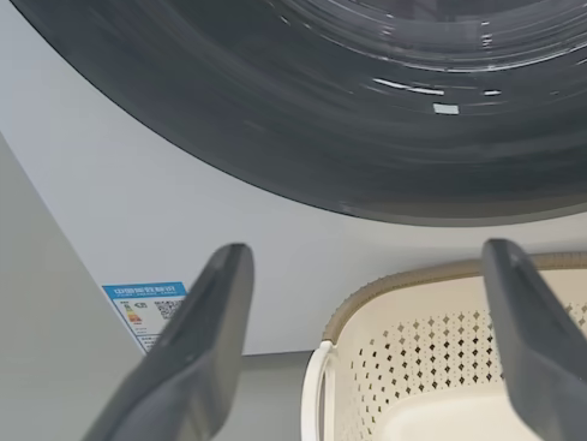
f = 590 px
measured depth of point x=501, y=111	297 millimeters.
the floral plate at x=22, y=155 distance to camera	Floral plate not visible.
